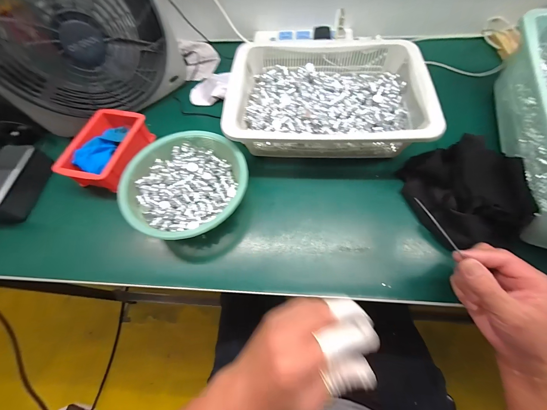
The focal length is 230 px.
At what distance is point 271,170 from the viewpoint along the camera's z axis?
0.449 m

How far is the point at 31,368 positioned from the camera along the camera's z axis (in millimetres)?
1117

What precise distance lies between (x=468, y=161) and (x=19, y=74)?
2.309 feet

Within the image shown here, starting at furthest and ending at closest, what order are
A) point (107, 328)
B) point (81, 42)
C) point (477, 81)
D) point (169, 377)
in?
point (107, 328) → point (169, 377) → point (477, 81) → point (81, 42)

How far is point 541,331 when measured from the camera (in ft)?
0.740

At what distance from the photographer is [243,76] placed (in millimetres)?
418

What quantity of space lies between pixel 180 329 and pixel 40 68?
110.4 centimetres

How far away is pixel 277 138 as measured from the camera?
0.369m

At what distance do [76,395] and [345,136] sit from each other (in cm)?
176.6

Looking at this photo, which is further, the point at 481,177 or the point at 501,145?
the point at 501,145

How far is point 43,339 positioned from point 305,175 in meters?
1.595

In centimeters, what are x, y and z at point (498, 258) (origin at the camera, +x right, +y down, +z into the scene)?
(24.9, 6.0, 25.4)

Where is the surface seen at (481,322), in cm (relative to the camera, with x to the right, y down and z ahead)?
(24.6, 13.9, 27.1)

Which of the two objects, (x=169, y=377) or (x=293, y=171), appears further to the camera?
(x=169, y=377)

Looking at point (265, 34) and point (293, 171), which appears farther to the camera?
point (265, 34)

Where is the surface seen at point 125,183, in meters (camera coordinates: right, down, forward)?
(-0.226, -0.033, 0.351)

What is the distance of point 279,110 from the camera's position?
0.411 metres

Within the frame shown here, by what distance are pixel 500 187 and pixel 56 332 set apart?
1821 millimetres

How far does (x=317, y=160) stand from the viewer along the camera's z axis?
45.4 centimetres

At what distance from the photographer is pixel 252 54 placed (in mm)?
448

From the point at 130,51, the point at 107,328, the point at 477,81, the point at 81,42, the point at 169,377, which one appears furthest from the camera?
the point at 107,328

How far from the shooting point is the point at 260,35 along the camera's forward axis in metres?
0.576

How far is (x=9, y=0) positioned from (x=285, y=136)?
16.78 inches
